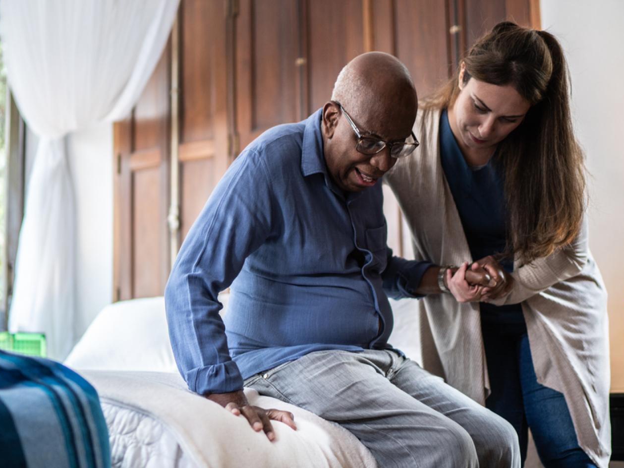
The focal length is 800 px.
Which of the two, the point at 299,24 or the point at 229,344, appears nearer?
the point at 229,344

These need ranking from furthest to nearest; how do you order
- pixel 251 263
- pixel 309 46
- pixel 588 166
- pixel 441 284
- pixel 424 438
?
pixel 309 46
pixel 588 166
pixel 441 284
pixel 251 263
pixel 424 438

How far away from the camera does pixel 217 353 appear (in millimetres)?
1299

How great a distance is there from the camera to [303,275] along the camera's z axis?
152cm

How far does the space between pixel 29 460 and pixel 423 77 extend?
2.54 meters

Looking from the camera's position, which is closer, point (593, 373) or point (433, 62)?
point (593, 373)

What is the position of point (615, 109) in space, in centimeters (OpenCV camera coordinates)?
(106, -44, 280)

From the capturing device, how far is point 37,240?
3.80 m

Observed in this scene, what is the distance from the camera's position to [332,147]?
5.05ft

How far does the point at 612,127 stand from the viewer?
2.80 m

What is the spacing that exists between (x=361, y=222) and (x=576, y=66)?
63.5 inches

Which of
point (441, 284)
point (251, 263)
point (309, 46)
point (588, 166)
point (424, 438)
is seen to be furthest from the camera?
point (309, 46)

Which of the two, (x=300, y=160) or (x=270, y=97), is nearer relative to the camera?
(x=300, y=160)

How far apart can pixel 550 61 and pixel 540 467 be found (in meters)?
1.35

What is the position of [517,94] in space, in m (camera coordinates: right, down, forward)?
(0.44, -0.30, 1.71)

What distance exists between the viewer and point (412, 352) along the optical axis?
99.8 inches

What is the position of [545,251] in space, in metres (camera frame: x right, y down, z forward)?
(0.51, 0.04, 1.75)

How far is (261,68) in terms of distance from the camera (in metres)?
3.62

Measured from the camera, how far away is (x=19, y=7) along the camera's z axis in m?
3.48

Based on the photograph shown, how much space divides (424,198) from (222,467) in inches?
38.3

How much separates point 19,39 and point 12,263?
1187 millimetres

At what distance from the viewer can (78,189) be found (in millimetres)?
4136

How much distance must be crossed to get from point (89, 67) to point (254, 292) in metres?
2.47
